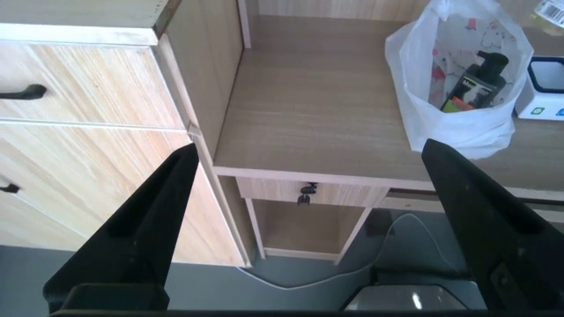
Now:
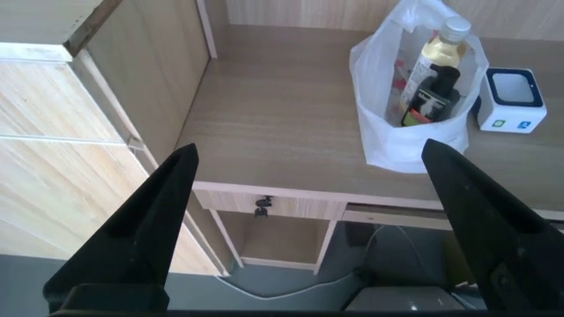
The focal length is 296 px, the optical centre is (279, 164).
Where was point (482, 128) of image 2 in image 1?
[520, 115]
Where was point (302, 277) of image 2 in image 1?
[323, 268]
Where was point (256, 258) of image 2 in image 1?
[280, 249]
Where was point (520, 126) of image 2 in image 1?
[558, 113]
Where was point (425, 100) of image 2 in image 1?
[469, 87]
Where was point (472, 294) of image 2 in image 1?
hidden
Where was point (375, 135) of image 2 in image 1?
[421, 121]
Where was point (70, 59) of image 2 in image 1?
[155, 43]
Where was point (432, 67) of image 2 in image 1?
[479, 54]
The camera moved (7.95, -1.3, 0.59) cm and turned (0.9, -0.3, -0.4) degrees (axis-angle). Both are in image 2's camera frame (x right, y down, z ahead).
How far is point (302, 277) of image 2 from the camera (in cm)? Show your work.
Same point in image 1: (323, 268)
Lens distortion: small
With the camera's turn undone = (323, 268) rotated by (-0.9, 0.3, 0.4) degrees = (324, 274)
Shift in x = 324 − 302 = 22 px
Pixels from centre = 324 − 279 = 45 px
Depth = (focal length × move right − pixels from centre × move ahead) / shift = (296 × 7.95 − 45 × 0.59) / 22 = (2353.2 − 26.55) / 22 = 2326.65 / 22 = 105.8 cm
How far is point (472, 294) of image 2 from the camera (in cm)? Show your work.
Same point in image 1: hidden, so can't triangulate
Depth by eye ≈ 99.9 cm
